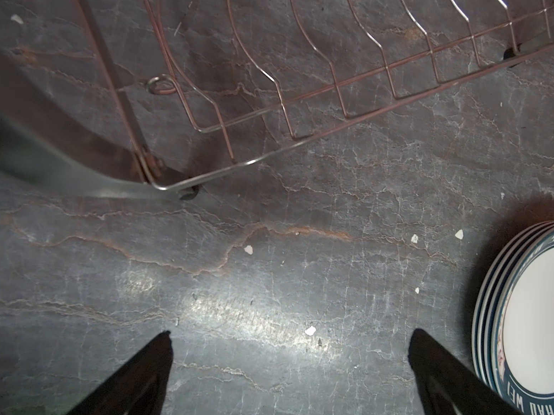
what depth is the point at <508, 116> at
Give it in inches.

8.4 inches

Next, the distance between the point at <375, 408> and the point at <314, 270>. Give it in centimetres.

13.1 centimetres

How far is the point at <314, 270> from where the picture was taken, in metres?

0.189 metres

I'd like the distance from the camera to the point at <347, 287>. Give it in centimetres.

19.4 centimetres

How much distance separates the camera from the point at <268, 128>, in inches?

7.0 inches

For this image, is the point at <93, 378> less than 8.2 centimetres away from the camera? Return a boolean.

false

